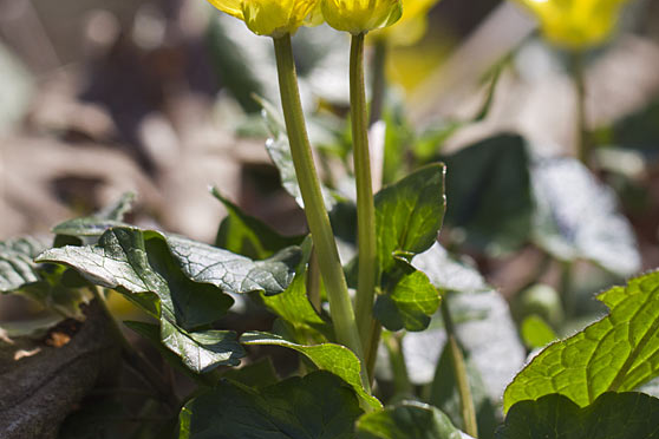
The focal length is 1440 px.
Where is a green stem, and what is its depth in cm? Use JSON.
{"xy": [314, 203], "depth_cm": 18.9}
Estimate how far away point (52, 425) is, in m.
0.205
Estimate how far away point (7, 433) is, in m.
0.202
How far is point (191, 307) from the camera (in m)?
0.194
